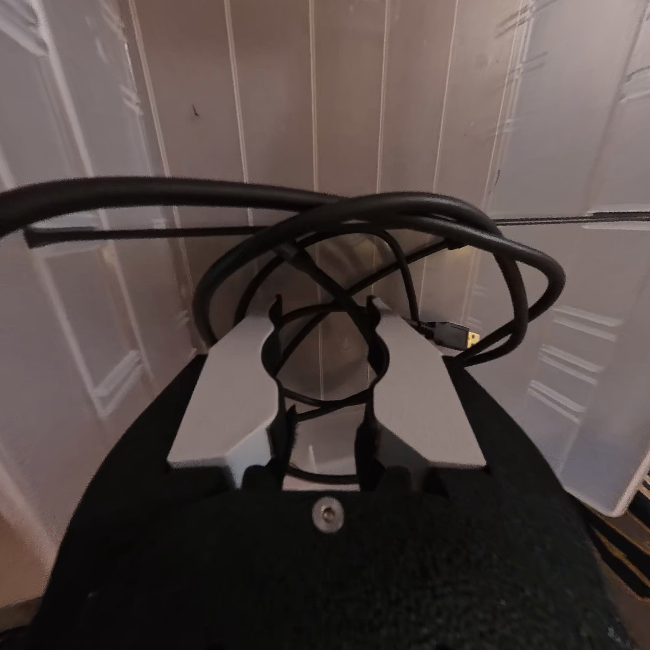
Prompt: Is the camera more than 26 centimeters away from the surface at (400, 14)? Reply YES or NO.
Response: NO

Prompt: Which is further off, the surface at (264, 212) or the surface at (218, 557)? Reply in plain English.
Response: Between the surface at (264, 212) and the surface at (218, 557), the greater distance from the camera belongs to the surface at (264, 212).

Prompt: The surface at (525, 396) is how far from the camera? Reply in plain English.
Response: The surface at (525, 396) has a depth from the camera of 16.3 centimeters.

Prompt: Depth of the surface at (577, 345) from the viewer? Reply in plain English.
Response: In this image, the depth of the surface at (577, 345) is roughly 13.5 centimeters.

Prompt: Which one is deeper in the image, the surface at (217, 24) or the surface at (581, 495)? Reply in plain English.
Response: Looking at the surface at (581, 495) and the surface at (217, 24), the one further back is the surface at (581, 495).

